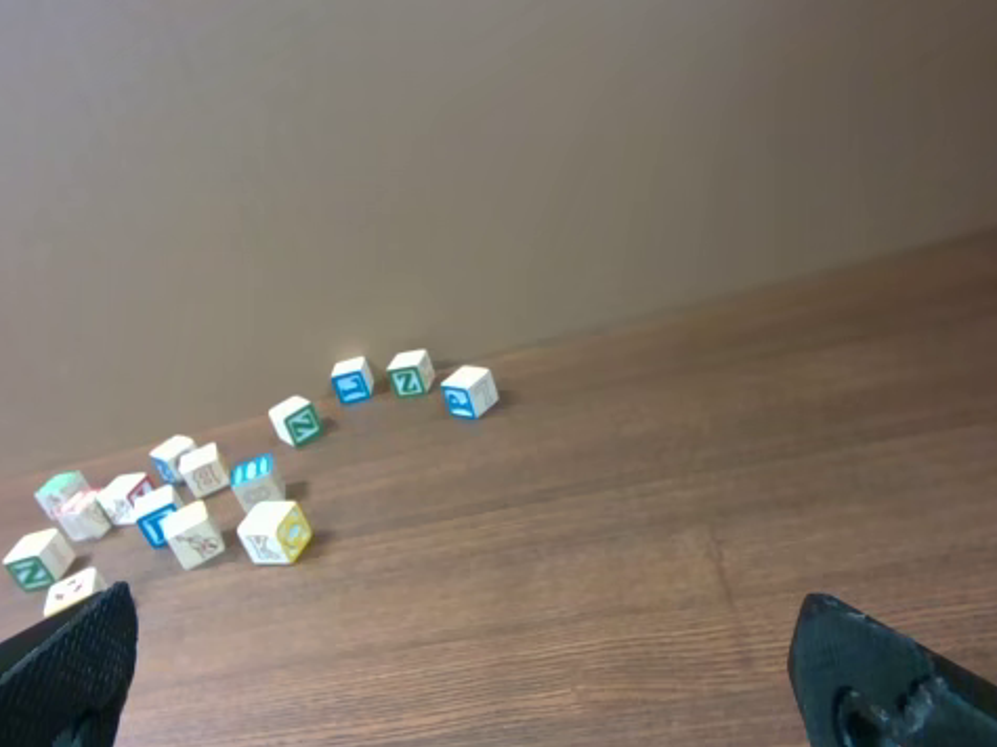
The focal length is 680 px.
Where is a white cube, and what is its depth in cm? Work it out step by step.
Position in the image: (192, 534)
Endpoints: (179, 511), (207, 561)
Span in pixels = √((207 − 179)² + (561 − 511)²) = 57 px
True span ≈ 3.9 cm
Distance = focal length × true span / span in pixels = 680 × 3.9 / 57 = 46.5 cm
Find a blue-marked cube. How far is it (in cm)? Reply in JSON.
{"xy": [351, 376], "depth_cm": 62.1}
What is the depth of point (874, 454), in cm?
37.1
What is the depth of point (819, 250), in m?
0.588
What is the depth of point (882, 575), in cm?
30.1
